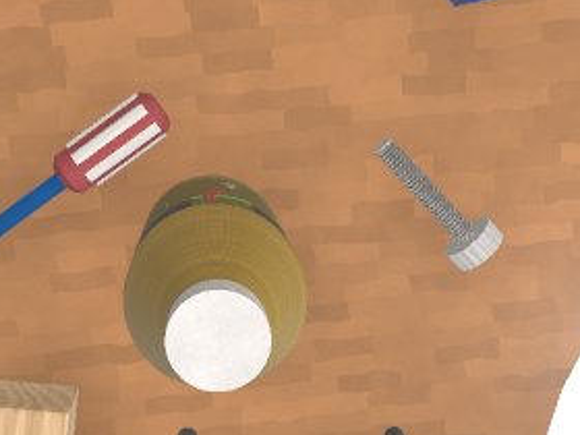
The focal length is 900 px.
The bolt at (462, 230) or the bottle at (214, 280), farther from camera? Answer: The bolt.
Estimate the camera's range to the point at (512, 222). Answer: Approximately 41.2 centimeters.
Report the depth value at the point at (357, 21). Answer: Approximately 39.1 centimeters.
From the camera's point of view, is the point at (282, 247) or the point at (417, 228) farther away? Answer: The point at (417, 228).
